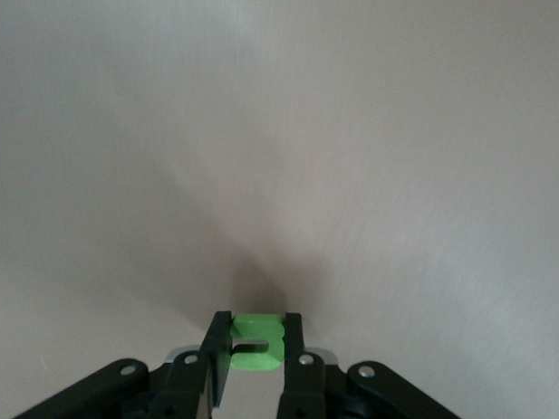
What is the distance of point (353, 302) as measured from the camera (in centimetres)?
16.3

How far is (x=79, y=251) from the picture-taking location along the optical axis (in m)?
0.164

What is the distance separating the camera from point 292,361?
11.8cm

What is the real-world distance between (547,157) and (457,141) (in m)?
0.040

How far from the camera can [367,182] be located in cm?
15.6

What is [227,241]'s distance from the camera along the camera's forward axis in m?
0.161

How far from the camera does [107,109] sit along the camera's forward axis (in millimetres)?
155

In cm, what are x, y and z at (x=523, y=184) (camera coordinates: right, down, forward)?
(10.8, -1.1, 15.4)

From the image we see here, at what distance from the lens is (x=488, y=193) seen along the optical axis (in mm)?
155

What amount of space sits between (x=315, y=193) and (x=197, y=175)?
54mm

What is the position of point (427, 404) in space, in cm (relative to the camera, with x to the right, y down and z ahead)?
(4.0, 5.3, 9.4)

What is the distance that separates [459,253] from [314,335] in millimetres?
77

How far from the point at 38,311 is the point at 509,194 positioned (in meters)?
0.226

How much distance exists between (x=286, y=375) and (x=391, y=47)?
135 millimetres

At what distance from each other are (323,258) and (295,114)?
0.066m

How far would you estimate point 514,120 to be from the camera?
151 mm

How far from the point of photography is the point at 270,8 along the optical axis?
14.8 cm

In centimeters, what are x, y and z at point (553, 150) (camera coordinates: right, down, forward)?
(11.9, -2.6, 15.2)
